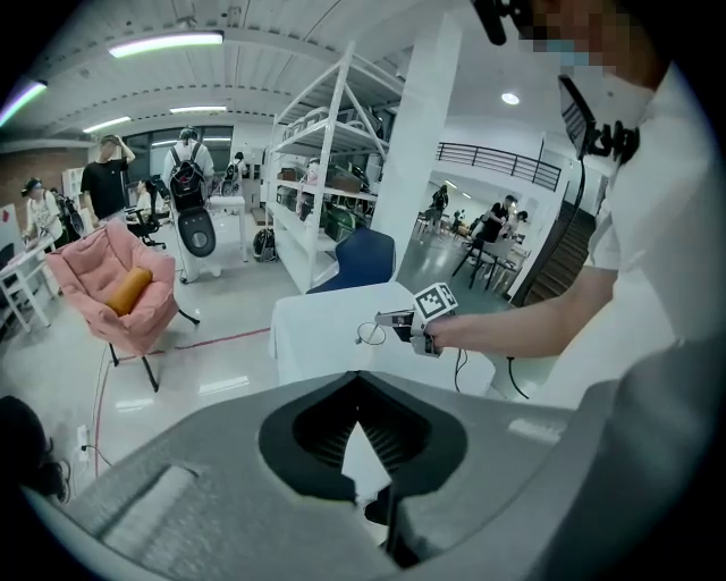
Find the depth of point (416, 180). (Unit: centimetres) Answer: 103.3cm
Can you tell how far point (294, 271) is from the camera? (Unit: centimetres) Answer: 173.1cm
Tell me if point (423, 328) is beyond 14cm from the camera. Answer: Yes
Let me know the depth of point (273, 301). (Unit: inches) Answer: 61.5in
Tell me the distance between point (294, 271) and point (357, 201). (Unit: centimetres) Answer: 104.0cm
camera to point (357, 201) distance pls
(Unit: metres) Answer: 1.794m
